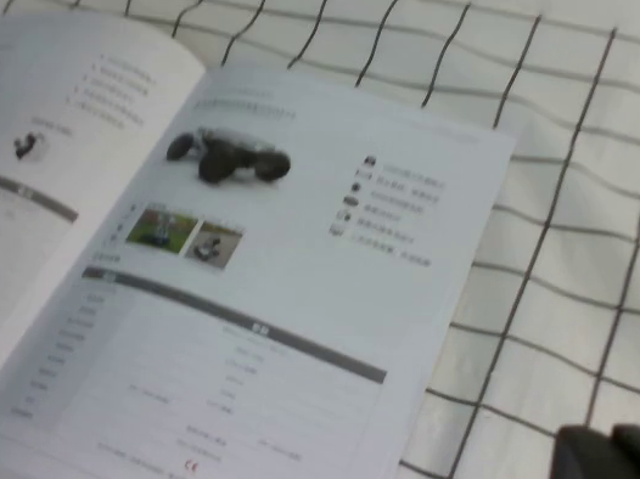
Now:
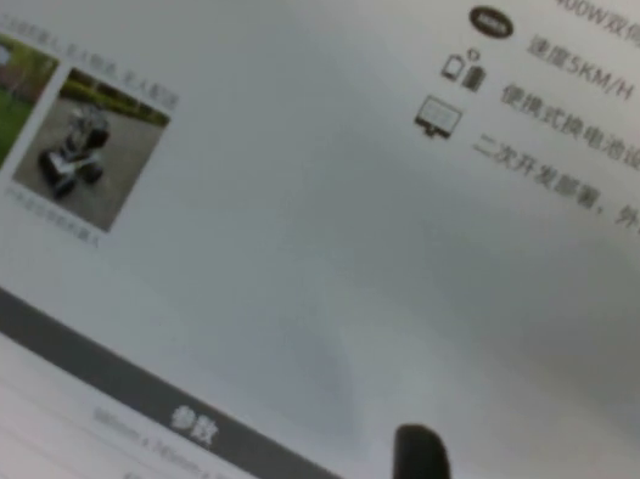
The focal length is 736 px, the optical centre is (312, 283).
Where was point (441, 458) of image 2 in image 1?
on the gripper
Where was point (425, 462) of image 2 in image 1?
on the gripper
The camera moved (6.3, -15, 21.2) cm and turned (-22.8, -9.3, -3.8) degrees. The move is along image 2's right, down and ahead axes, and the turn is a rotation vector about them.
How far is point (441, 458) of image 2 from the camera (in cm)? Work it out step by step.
In image 1: it moves with the camera, so can't triangulate
Depth by eye ≈ 10.3 cm
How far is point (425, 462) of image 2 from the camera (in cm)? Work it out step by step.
In image 1: it moves with the camera, so can't triangulate
Depth by eye ≈ 10.0 cm
